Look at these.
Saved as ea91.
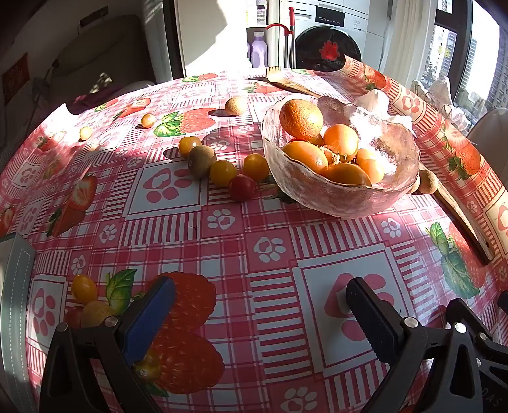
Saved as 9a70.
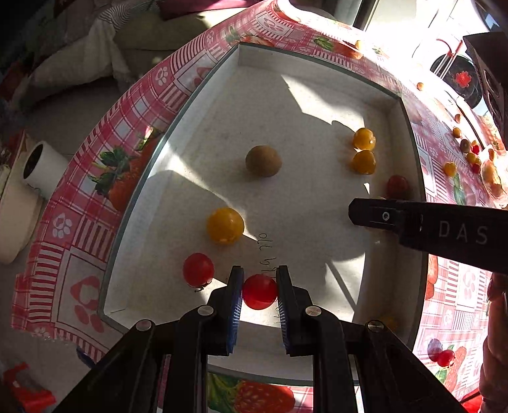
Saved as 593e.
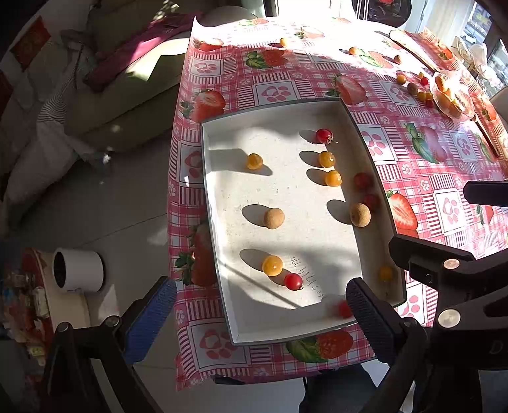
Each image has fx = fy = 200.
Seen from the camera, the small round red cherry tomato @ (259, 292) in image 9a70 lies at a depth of 11 cm.
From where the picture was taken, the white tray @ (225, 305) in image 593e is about 20 cm away.
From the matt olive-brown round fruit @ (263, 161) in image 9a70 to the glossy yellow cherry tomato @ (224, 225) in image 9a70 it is 5 cm.
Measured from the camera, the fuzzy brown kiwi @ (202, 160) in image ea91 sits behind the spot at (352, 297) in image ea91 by 6 cm.
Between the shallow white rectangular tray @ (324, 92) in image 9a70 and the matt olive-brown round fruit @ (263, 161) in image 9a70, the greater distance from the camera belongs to the shallow white rectangular tray.
